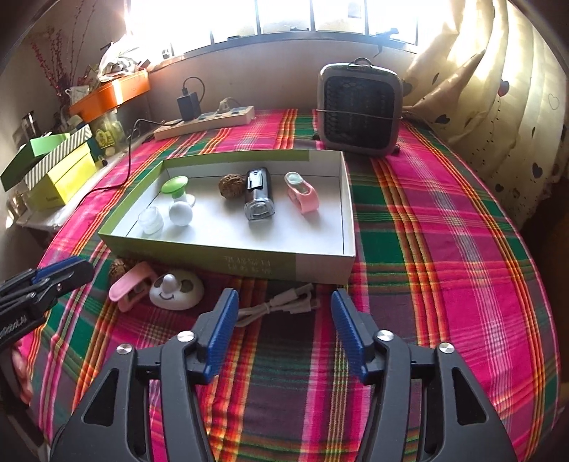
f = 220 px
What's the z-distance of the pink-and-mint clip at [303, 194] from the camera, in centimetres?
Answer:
19.6
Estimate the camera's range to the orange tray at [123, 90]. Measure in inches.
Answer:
14.5
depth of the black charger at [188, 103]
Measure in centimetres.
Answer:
40.4
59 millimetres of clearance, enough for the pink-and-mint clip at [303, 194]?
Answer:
yes
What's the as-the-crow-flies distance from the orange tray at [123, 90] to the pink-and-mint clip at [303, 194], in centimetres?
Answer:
59.8
